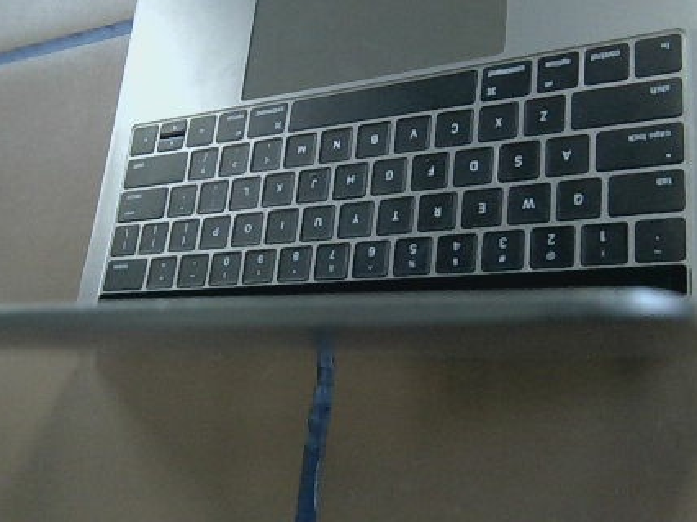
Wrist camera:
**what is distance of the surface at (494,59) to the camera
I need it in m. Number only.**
0.321

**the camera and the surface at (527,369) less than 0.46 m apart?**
yes

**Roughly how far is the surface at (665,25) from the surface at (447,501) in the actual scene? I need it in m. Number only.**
0.200

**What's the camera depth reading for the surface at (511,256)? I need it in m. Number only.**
0.288

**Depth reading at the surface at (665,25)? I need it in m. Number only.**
0.289

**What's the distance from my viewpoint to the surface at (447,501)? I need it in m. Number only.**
0.279

